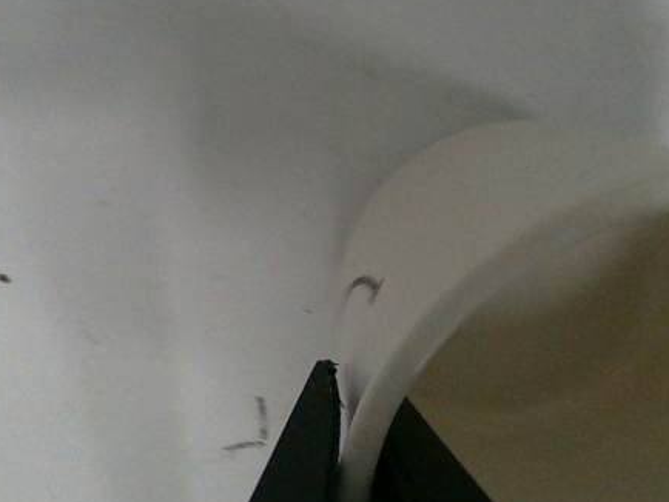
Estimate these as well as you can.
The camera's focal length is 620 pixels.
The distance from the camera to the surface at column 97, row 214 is 15.9 centimeters.
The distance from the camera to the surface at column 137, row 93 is 15.2 centimeters.
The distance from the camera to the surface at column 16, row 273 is 16.1 centimeters.
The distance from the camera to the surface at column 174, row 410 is 17.5 centimeters.
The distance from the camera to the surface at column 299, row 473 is 7.2 centimeters.
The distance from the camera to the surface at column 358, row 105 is 15.7 centimeters.
